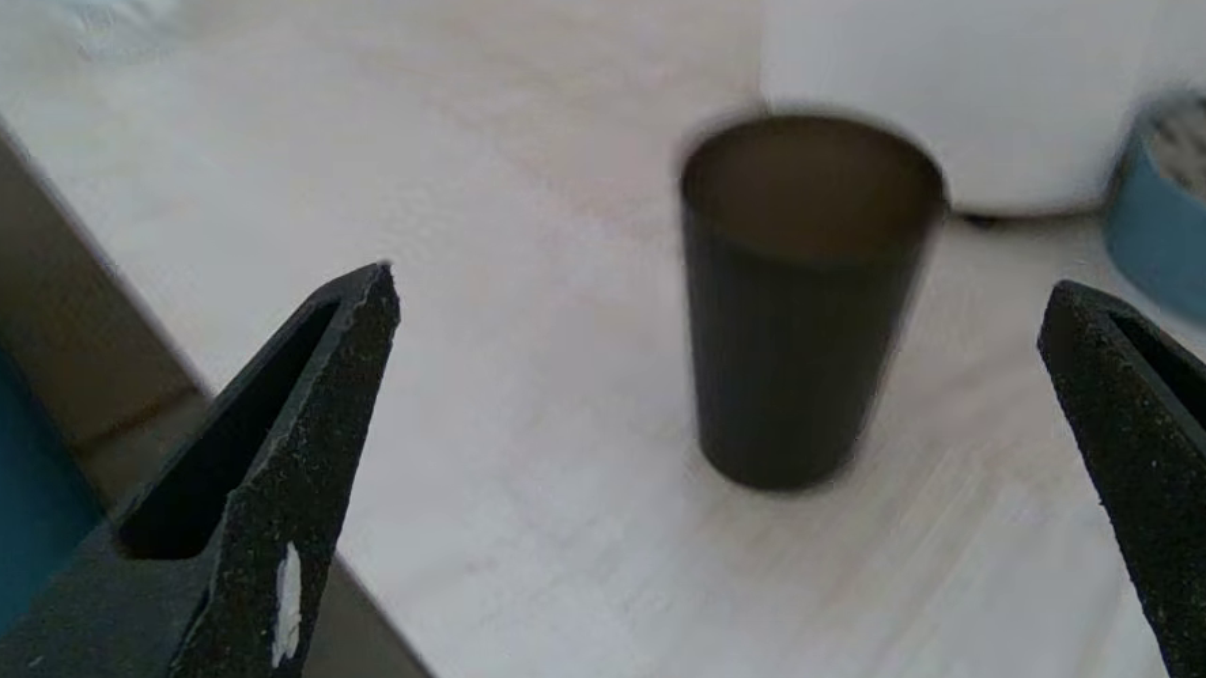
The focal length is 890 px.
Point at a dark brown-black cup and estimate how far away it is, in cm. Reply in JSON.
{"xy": [809, 188], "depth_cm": 29.2}
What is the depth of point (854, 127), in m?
0.296
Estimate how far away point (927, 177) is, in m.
0.276
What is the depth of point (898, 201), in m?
0.282
